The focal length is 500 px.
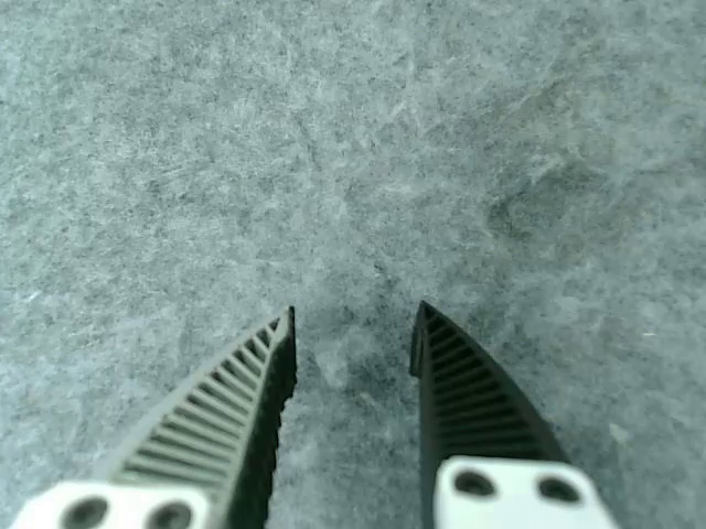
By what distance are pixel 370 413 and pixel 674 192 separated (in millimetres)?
113

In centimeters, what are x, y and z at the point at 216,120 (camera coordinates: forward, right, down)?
(15.7, -4.3, -4.7)

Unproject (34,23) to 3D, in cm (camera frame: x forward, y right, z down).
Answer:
(16.5, -10.6, -8.2)

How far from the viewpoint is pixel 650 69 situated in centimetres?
16.0

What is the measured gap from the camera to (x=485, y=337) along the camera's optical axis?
14.3 cm

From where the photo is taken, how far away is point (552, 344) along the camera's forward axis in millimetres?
142

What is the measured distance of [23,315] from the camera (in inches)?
5.75

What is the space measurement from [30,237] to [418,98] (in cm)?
12.7

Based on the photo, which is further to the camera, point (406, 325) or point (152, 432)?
point (406, 325)

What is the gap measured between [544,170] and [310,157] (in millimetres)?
72

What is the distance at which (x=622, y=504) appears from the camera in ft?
0.44

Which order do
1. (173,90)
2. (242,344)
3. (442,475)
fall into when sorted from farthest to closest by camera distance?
(173,90) > (242,344) > (442,475)

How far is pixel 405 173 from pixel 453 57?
0.04 m

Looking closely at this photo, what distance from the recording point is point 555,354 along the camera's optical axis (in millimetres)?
142

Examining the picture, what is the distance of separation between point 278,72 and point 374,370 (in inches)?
3.89

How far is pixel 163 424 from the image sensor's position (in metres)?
0.09

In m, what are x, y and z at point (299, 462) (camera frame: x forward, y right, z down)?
(0.137, -0.014, 0.053)

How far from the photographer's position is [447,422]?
9.2cm

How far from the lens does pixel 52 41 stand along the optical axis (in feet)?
0.54

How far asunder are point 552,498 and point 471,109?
11.9 centimetres

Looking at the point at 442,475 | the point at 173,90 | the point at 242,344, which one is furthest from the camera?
the point at 173,90

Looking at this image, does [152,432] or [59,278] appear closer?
[152,432]

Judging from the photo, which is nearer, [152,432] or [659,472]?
[152,432]
